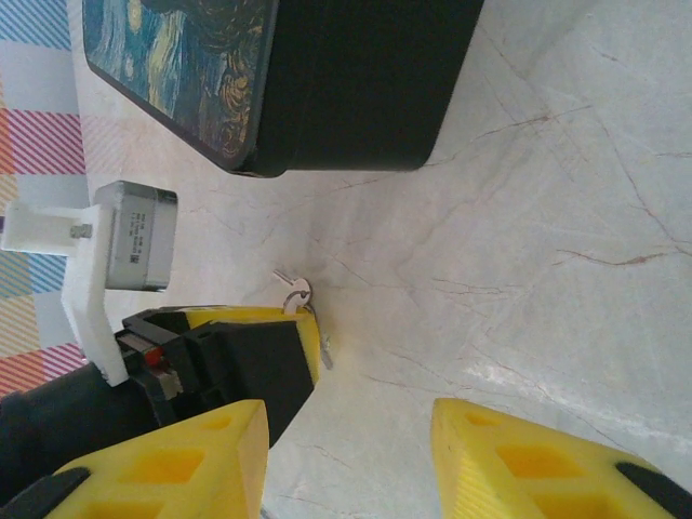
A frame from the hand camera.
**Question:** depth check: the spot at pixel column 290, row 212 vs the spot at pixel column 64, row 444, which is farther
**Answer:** The spot at pixel column 290, row 212.

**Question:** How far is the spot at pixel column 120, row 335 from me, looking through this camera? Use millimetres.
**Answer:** 198 millimeters.

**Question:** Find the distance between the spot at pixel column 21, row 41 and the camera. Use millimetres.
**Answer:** 572 millimeters.

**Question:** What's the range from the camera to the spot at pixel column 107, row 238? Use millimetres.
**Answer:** 157 millimeters.

